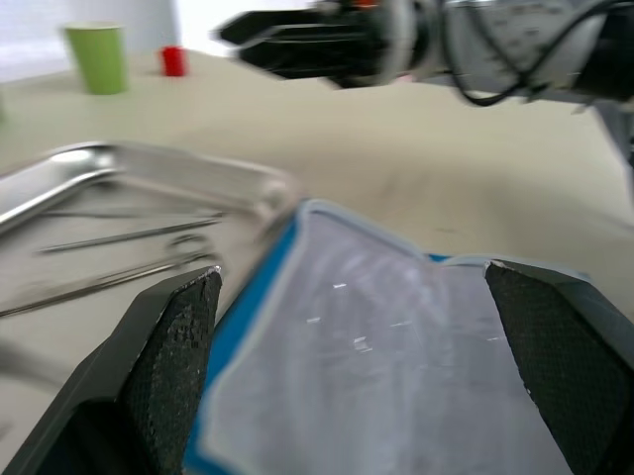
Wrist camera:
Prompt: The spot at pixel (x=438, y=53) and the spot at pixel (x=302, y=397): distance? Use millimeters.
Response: ~248 millimeters.

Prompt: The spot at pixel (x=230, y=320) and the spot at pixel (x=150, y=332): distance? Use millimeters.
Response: ~112 millimeters.

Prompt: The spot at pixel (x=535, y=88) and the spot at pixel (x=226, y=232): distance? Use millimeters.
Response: ~237 millimeters.

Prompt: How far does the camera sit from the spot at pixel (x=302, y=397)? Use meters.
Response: ~0.15 meters.

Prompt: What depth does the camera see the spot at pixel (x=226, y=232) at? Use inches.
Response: ~10 inches.

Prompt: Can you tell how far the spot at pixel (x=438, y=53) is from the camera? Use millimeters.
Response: ~276 millimeters.

